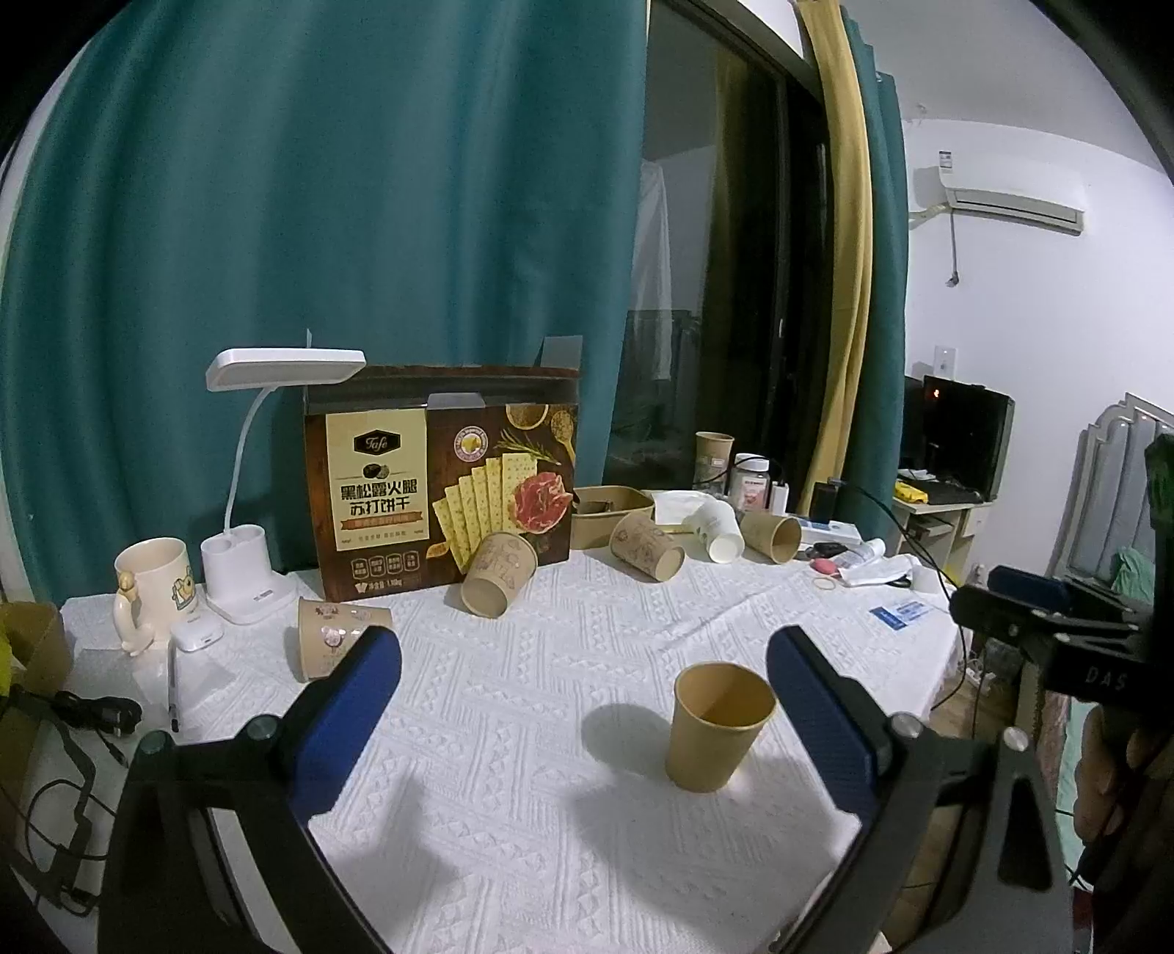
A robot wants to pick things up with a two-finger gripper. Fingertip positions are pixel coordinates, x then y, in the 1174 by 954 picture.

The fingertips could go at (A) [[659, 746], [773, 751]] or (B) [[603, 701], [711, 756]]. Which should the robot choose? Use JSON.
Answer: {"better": "A", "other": "finger_hits_object"}

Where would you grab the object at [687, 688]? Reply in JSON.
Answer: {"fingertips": [[656, 706], [774, 740]]}

